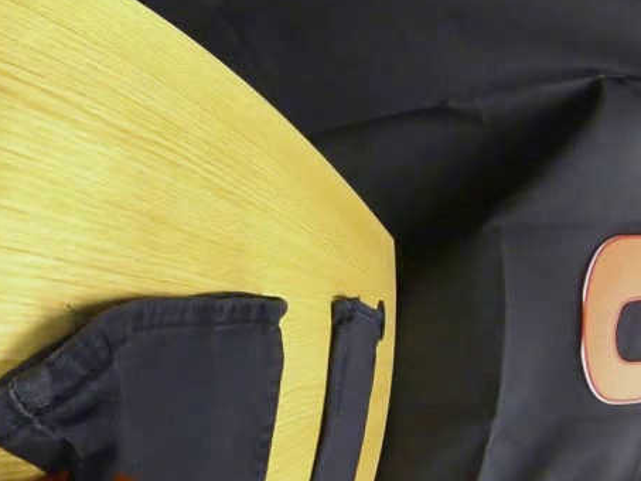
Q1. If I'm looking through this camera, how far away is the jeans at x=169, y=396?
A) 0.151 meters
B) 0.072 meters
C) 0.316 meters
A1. A

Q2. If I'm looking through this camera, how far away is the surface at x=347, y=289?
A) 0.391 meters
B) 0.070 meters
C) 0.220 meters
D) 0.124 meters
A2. A

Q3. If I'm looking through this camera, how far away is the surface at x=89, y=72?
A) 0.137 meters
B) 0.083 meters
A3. A

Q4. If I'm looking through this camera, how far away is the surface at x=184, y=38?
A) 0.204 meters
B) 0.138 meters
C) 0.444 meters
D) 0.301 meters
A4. A

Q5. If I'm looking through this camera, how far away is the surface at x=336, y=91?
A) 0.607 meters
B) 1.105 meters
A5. A

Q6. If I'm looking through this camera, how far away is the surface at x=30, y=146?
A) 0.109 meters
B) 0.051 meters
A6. A

